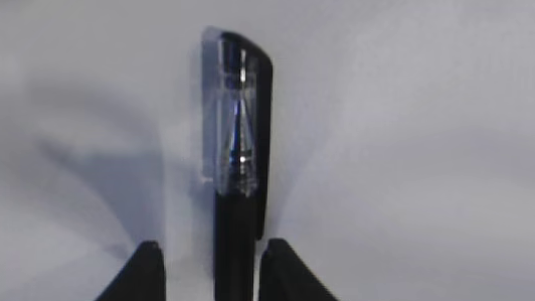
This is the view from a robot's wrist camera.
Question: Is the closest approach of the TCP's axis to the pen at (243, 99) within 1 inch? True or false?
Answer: false

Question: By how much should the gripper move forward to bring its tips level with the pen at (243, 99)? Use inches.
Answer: 0.3

